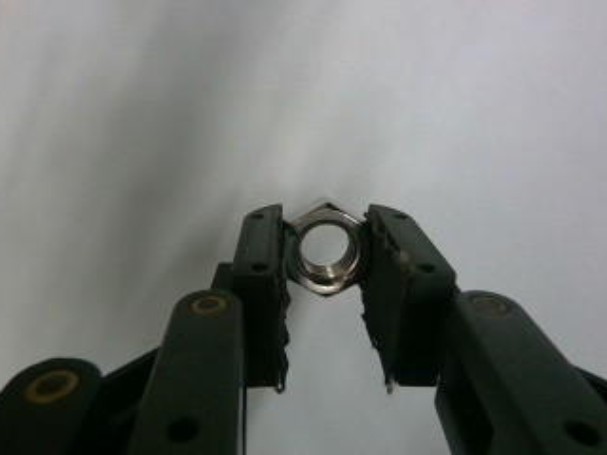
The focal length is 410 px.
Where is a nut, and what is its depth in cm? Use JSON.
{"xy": [327, 279], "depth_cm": 10.9}
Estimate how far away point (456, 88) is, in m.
0.14
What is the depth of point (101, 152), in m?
0.14
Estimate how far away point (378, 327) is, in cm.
9.3
